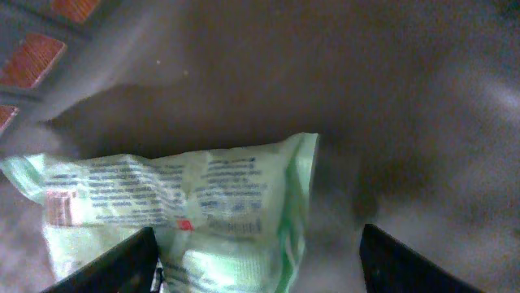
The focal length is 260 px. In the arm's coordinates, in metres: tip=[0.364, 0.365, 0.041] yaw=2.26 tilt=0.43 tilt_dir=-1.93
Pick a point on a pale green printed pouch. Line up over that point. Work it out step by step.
Pale green printed pouch: pixel (221, 198)
Going straight down, the gripper lands at: (258, 240)
Gap right in the picture ~ -0.010 m
Gap up in the picture ~ 0.018 m
Picture right, in the arm's axes = (cos(yaw), sin(yaw)) = (cos(2.26), sin(2.26)) = (-0.636, 0.772)
Picture up, in the arm's axes = (-sin(yaw), cos(yaw)) = (-0.772, -0.636)
Move = gap right * picture right + gap up * picture up = -0.010 * (-0.636, 0.772) + 0.018 * (-0.772, -0.636) = (-0.008, -0.019) m
Target = tip + move = (0.364, 0.365) + (-0.008, -0.019) = (0.356, 0.346) m
Length of the move = sqrt((-0.008)**2 + (-0.019)**2) = 0.021 m
Already lined up (within 0.02 m)? 0.021 >= 0.02, so no
